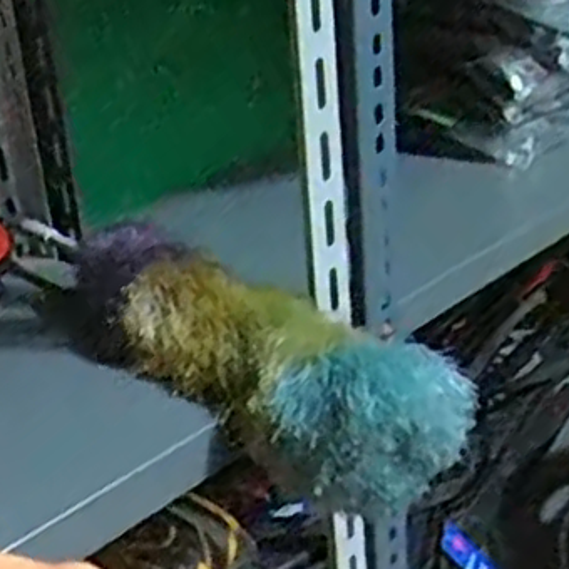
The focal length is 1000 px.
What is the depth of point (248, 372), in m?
0.670
